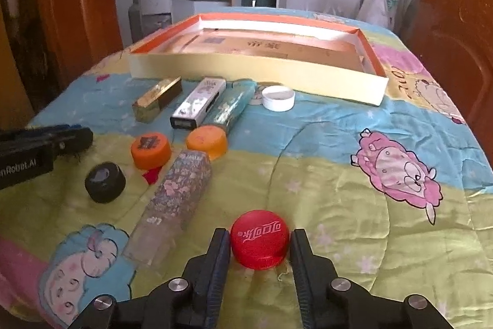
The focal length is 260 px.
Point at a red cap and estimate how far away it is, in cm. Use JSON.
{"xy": [260, 238], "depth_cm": 11.8}
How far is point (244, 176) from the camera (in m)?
0.169
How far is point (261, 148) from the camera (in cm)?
18.8
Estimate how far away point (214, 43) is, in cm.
33.1
